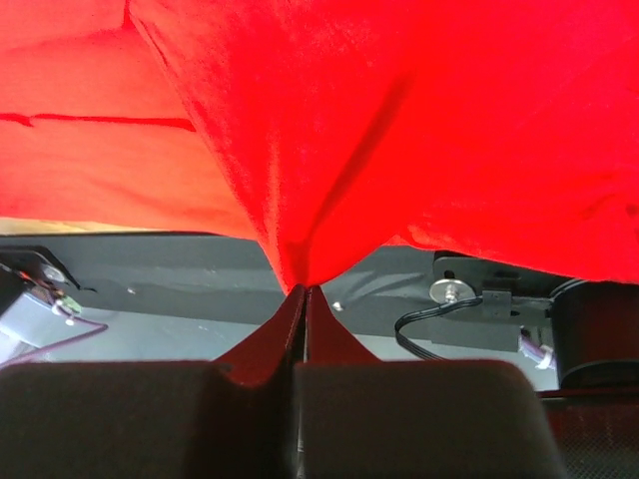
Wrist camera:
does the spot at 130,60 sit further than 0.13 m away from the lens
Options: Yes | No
Yes
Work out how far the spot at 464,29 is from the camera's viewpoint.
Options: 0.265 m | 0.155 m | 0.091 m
0.155 m
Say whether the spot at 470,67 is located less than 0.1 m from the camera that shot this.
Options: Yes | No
No
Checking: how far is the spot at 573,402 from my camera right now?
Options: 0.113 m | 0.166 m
0.166 m
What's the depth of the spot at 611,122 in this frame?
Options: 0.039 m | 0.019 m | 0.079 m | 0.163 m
0.163 m
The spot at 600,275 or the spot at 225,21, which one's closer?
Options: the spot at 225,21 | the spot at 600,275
the spot at 225,21
